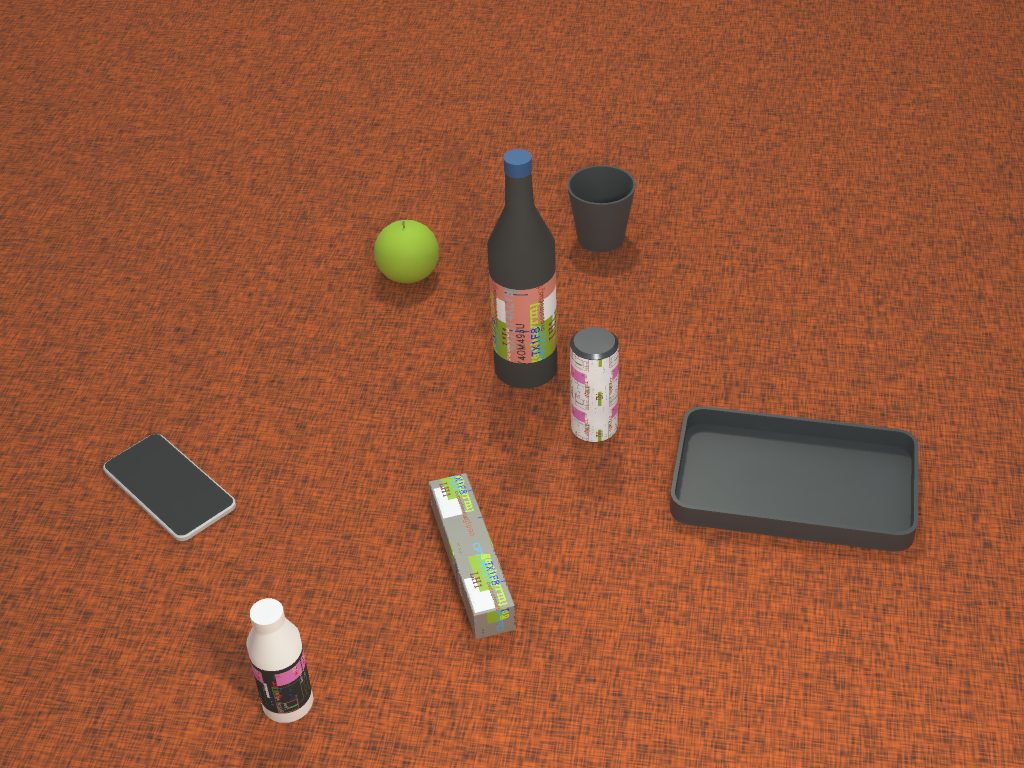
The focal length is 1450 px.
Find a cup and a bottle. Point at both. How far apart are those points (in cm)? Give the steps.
Cup: at (601, 206), depth: about 184.1 cm
Bottle: at (278, 663), depth: about 132.3 cm
Difference across the image: about 58.1 cm
Depth difference = 184.1 - 132.3 = 51.8 cm
Total distance = sqrt(difference across the image^2 + depth difference^2) = sqrt(58.1^2 + 51.8^2) = 77.8 cm
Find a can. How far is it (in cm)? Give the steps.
Position in the image: (594, 384)
Edge pixels: (570, 384), (617, 384)
Size in pixels = 617 - 570 = 47 px
Physical size: about 5.2 cm
Depth = focal length * physical size / size in pixels = 1450 * 5.2 / 47 = 160.4 cm
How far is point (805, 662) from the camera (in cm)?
141.5
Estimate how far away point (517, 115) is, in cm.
215.7
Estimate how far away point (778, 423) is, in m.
1.635
